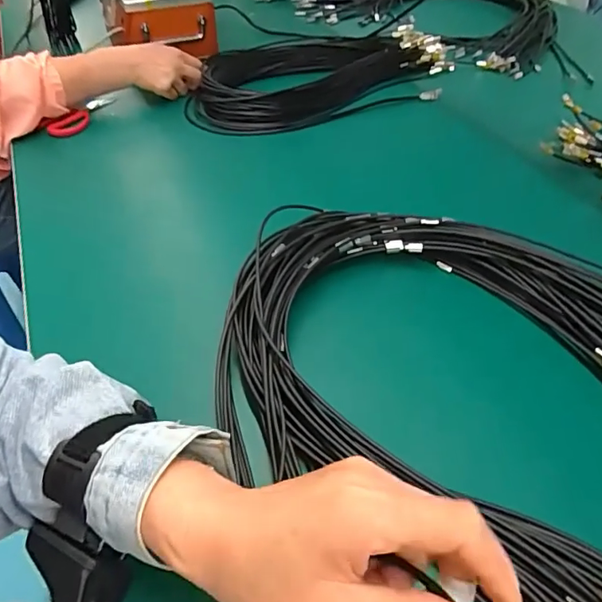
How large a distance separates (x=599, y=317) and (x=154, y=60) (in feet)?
2.310

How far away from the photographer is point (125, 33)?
84.5cm

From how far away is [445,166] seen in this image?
0.725m

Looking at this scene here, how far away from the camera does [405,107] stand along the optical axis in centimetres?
77.5

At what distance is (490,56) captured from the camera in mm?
869

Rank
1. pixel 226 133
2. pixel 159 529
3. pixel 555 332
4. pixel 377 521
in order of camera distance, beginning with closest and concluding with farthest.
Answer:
pixel 377 521
pixel 159 529
pixel 555 332
pixel 226 133

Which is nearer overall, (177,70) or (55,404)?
(55,404)

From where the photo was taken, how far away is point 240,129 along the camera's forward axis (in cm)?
71.9

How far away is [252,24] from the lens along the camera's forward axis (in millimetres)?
1054

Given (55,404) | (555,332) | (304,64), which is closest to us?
(55,404)

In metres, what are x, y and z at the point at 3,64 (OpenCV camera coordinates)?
(-0.417, -0.332, 0.663)

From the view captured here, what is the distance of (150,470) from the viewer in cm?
24.0

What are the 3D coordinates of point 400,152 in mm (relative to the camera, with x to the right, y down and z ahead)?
(151, -228, 731)

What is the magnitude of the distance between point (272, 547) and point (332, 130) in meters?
0.638

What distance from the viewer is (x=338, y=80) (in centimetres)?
78.9

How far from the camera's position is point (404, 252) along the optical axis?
1.630ft

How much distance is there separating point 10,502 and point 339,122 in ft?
2.107

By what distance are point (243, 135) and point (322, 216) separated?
0.921ft

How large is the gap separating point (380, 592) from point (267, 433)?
0.184m

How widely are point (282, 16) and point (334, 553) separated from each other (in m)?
1.199

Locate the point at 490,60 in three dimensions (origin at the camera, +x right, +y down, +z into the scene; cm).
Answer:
(34.6, -44.1, 86.8)

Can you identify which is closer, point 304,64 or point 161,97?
point 161,97
